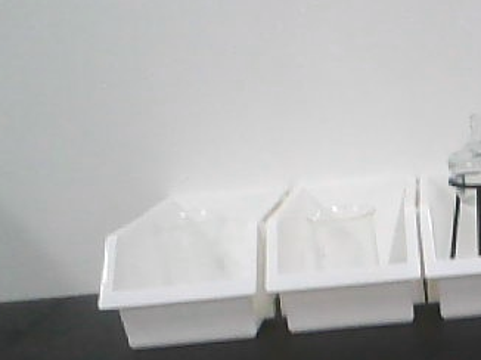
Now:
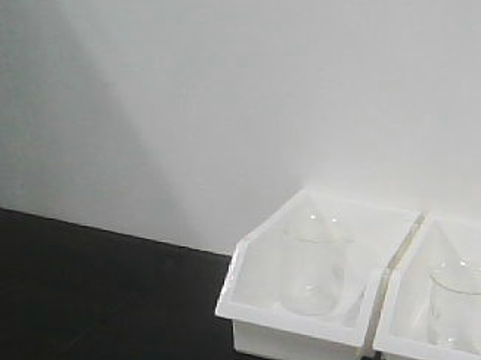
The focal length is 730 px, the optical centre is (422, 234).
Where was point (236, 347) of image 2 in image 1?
[132, 344]
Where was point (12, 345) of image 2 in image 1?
out of view
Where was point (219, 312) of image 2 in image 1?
[102, 305]
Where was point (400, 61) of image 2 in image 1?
[226, 46]
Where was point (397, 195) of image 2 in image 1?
[260, 177]
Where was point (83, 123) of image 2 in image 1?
out of view
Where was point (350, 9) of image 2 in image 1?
[165, 10]
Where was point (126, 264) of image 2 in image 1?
[0, 321]
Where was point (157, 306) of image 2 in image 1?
[40, 339]
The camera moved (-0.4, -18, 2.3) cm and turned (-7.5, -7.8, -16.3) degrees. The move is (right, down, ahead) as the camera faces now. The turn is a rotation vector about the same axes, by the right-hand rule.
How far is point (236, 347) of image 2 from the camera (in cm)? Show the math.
Match in image 1: (132, 344)
Lens distortion: small
Corrected for the turn = (132, 344) rotated by (7.5, 7.8, 16.3) degrees = (237, 178)
Shift in y = 178 − 347 = -169 px
Pixels from centre = 178 − 234 = -56 px
Depth = (focal length × move down − pixels from centre × move ahead) / shift = (730 × (-18) − (-56) × 2.3) / (-169) = (-13140 − (-128.8)) / (-169) = -13011.2 / (-169) = 77.0 cm
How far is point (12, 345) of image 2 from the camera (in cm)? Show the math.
Match in image 1: out of view, so can't triangulate
Depth by eye ≈ 73.3 cm
